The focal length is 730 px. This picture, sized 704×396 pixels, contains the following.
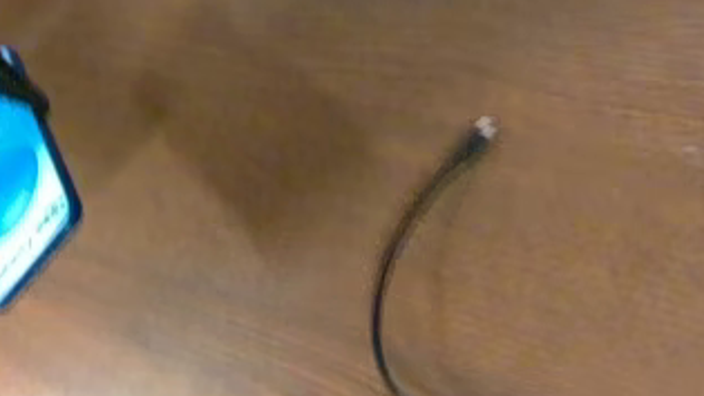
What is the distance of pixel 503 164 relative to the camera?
354 mm

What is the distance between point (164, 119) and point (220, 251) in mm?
106

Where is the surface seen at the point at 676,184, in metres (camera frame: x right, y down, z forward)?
(0.135, -0.006, 0.318)

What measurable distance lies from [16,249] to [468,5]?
263mm

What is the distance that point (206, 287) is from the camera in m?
0.418

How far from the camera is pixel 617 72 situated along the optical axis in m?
0.341

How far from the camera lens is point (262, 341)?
1.283ft

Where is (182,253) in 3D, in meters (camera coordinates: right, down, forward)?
(-0.103, 0.034, 0.433)

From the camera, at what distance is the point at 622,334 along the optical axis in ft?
1.026

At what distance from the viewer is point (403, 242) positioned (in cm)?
36.8

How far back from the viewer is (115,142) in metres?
0.485

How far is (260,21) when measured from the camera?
44.9 centimetres

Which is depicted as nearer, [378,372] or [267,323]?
[378,372]

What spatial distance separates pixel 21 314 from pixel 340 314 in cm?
25.2

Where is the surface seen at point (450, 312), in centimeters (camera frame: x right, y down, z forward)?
(4.5, 5.4, 34.8)

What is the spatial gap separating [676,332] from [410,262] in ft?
0.392

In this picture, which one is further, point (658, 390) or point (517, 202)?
point (517, 202)

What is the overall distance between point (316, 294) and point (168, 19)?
230 mm

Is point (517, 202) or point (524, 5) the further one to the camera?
point (524, 5)

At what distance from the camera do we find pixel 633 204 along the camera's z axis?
324mm

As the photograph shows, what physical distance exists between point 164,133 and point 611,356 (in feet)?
0.971

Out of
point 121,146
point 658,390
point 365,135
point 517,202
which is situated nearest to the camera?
point 658,390

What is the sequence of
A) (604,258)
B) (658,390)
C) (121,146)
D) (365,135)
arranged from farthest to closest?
(121,146) → (365,135) → (604,258) → (658,390)
